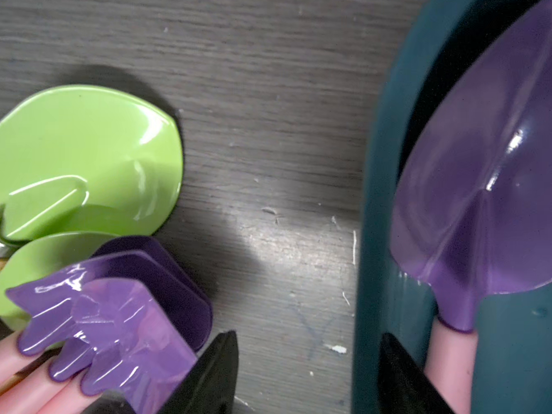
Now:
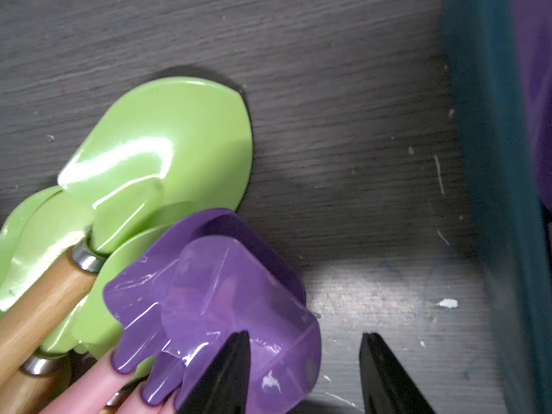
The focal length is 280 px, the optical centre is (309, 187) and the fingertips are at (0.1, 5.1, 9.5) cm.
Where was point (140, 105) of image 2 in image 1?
[59, 107]
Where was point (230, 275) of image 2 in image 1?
[136, 305]
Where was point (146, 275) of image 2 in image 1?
[54, 284]
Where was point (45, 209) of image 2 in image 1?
out of view
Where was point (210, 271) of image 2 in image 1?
[119, 298]
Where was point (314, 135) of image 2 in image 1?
[246, 180]
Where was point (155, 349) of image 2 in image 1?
[65, 335]
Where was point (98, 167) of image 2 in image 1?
[9, 156]
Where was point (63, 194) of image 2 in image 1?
out of view
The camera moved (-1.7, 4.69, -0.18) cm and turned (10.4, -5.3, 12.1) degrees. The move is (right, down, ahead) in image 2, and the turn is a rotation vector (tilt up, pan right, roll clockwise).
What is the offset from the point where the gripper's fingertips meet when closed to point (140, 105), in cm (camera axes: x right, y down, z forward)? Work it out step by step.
Match in image 1: (59, 107)
Lens distortion: small
Corrected for the turn = (59, 107) rotated by (-10.4, 5.3, -12.1) degrees = (101, 209)
Disparity in y = 209 - 105 = 104 px
Pixels from centre = 209 - 187 = 22 px
Depth = (focal length * move down - pixels from centre * move ahead) / disparity = (280 * 4.69 - 22 * (-0.18)) / 104 = (1313.2 - (-3.96)) / 104 = 1317.16 / 104 = 12.7 cm
Right of the camera: about -7.7 cm
Down from the camera: about -3.4 cm
From the fingertips = (right, down, depth) - fingertips = (-7.7, -3.4, 12.7) - (0.1, 5.1, 9.5) = (-7.8, -8.5, 3.2) cm
Is that point where the fingertips would close? no
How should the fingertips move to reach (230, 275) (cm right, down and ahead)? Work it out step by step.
Match in image 1: (136, 305)
Lens distortion: small
Corrected for the turn = (136, 305) rotated by (-10.4, 5.3, -12.1) degrees = (188, 397)
Disparity in y = 397 - 275 = 122 px
Pixels from centre = 397 - 187 = 210 px
Depth = (focal length * move down - pixels from centre * move ahead) / disparity = (280 * 4.69 - 210 * (-0.18)) / 122 = (1313.2 - (-37.8)) / 122 = 1351 / 122 = 11.1 cm
Right of the camera: about -3.1 cm
Down from the camera: about 3.3 cm
From the fingertips = (right, down, depth) - fingertips = (-3.1, 3.3, 11.1) - (0.1, 5.1, 9.5) = (-3.2, -1.8, 1.6) cm
Is that point where the fingertips would close? no
